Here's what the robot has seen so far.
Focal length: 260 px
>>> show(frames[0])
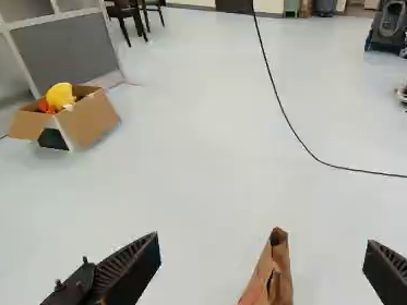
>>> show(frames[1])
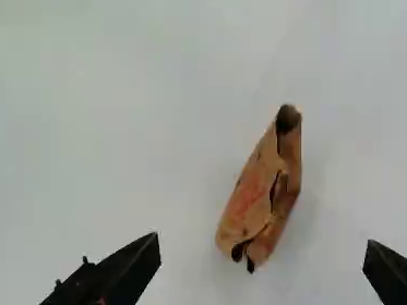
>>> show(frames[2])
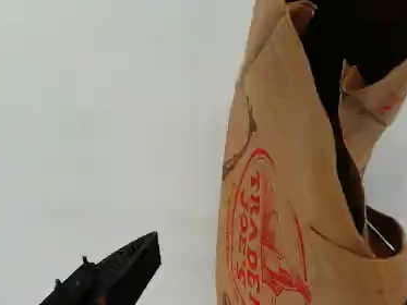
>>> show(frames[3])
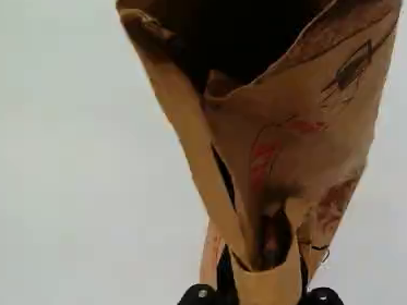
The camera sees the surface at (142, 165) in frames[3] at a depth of 3 feet.
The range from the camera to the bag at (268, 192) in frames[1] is 2 feet.
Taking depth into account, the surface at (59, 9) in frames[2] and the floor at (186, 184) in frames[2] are 1 foot apart.
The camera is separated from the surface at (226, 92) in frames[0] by 9 feet.
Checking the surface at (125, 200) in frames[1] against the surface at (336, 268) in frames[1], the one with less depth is the surface at (336, 268) in frames[1].
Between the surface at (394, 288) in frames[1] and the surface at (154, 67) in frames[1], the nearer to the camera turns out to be the surface at (394, 288) in frames[1].
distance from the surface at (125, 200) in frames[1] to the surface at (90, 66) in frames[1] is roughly 2 feet
